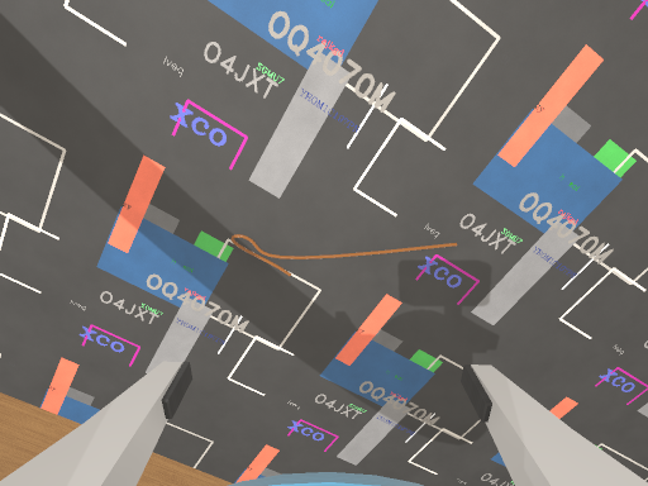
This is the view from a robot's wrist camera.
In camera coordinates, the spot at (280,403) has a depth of 370 mm.
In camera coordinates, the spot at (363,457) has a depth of 403 mm.
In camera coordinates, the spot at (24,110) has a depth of 258 mm.
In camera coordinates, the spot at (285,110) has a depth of 257 mm.
